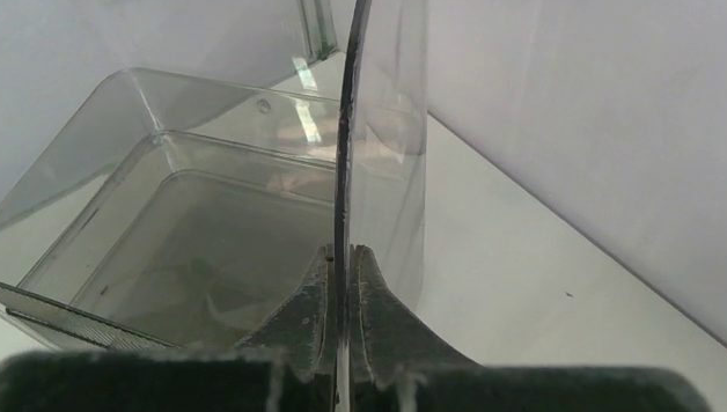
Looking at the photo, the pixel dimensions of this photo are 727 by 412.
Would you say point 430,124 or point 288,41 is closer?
point 430,124

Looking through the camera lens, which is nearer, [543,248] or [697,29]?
[697,29]

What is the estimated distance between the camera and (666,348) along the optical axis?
371mm

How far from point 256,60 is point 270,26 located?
4.7 centimetres

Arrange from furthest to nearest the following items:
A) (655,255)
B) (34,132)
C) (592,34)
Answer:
(34,132) > (655,255) > (592,34)

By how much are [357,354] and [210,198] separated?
0.387 meters

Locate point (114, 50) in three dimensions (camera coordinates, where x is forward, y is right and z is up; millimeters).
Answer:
(511, -262, 164)

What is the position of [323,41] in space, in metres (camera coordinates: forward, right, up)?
(0.642, -0.052, 0.214)

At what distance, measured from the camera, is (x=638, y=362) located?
369mm

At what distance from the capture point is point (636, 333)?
38.0 centimetres

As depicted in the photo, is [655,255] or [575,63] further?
[655,255]

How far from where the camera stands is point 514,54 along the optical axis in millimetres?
399

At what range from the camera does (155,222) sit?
414mm

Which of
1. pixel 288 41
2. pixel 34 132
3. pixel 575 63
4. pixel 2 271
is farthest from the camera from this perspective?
pixel 288 41

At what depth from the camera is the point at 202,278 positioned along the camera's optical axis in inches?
15.62

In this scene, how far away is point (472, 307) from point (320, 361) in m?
0.350

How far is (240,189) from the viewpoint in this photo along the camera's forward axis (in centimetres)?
43.8

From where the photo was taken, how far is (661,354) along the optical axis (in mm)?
369

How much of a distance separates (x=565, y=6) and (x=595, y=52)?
3.7cm

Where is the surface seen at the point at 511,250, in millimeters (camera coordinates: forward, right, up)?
(433, 126, -38)

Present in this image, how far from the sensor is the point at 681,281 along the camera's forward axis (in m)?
0.381

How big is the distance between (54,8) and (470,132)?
417 millimetres

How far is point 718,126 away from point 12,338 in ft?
1.792
